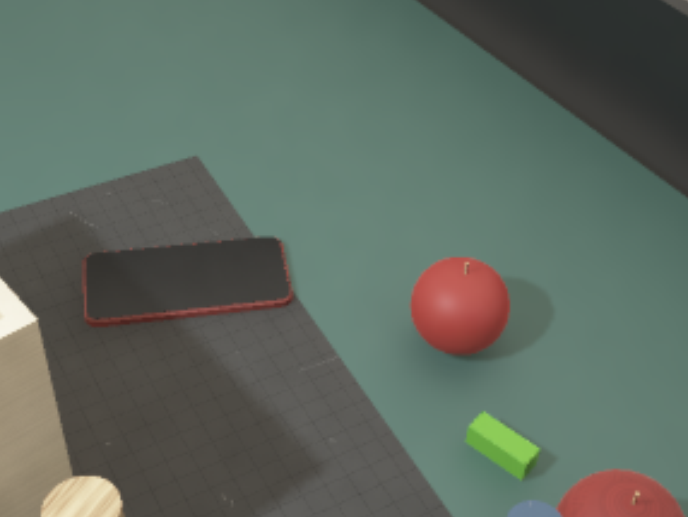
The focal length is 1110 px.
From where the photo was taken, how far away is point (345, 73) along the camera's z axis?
3.470 ft

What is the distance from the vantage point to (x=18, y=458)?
22.63 inches

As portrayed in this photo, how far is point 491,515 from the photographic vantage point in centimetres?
71.2

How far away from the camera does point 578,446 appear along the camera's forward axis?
0.754 metres

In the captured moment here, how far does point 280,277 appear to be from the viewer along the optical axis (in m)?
0.848

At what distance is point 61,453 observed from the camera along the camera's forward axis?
1.956ft

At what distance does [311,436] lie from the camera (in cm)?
75.3
